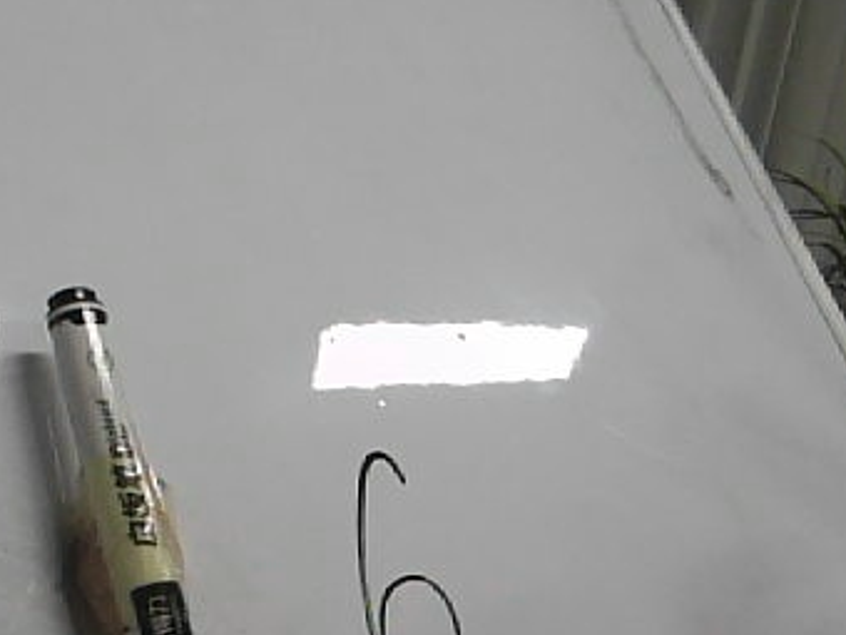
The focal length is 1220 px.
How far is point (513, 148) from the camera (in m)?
0.533
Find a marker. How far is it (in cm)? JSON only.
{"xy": [118, 491], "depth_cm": 28.9}
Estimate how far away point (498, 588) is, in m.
0.393
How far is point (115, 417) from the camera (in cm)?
29.7
